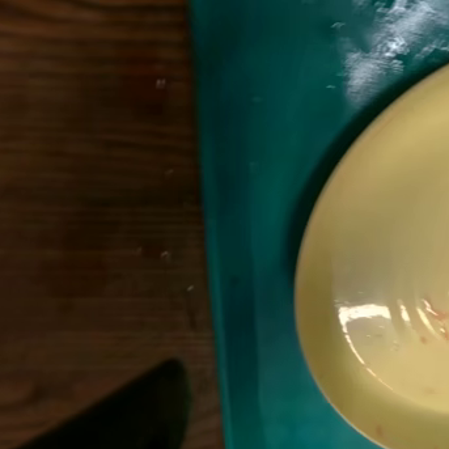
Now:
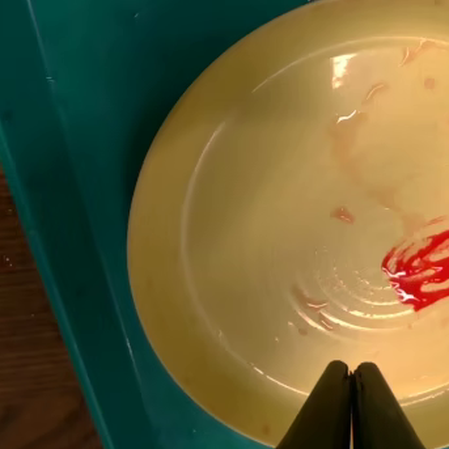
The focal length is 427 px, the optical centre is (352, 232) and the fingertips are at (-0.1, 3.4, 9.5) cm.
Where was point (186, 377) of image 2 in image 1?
[320, 373]
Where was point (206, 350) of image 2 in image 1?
[335, 348]
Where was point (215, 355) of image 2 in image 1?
[341, 354]
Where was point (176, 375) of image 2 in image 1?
[314, 370]
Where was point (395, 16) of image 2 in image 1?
out of view
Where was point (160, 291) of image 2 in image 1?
[314, 289]
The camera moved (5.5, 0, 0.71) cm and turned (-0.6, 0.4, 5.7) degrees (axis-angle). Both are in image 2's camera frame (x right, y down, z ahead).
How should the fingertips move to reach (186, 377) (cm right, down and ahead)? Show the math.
Match in image 1: (320, 373)
Lens distortion: small
With the camera's turn undone = (320, 373) rotated by (0.6, -0.4, -5.7) degrees = (331, 371)
Shift in x = 331 - 186 = 145 px
Pixels from centre = 331 - 352 = -21 px
Depth = (focal length · move right - pixels from centre · move ahead) / shift = (427 · 5.5 - (-21) · 0.71) / 145 = (2348.5 - (-14.91)) / 145 = 2363.41 / 145 = 16.3 cm
Right of the camera = (x - centre x) · depth / focal length = (186 - 352) · 16.3 / 427 = -6.3 cm
Down from the camera = (y - centre y) · depth / focal length = (377 - 232) · 16.3 / 427 = 5.5 cm
Offset = (right, down, depth) - fingertips = (-6.3, 5.5, 16.3) - (-0.1, 3.4, 9.5) = (-6.2, 2.1, 6.8) cm
Would the fingertips close on that exact spot? no
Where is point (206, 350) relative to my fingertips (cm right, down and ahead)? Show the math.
Match in image 1: (335, 348)
Lens distortion: small
With the camera's turn undone = (335, 348) rotated by (0.6, -0.4, -5.7) degrees = (343, 345)
Shift in x = 343 - 206 = 137 px
Pixels from centre = 343 - 352 = -9 px
Depth = (focal length · move right - pixels from centre · move ahead) / shift = (427 · 5.5 - (-9) · 0.71) / 137 = (2348.5 - (-6.39)) / 137 = 2354.89 / 137 = 17.2 cm
Right of the camera = (x - centre x) · depth / focal length = (206 - 352) · 17.2 / 427 = -5.9 cm
Down from the camera = (y - centre y) · depth / focal length = (350 - 232) · 17.2 / 427 = 4.8 cm
Offset = (right, down, depth) - fingertips = (-5.9, 4.8, 17.2) - (-0.1, 3.4, 9.5) = (-5.8, 1.4, 7.7) cm
Would the fingertips close on that exact spot? no
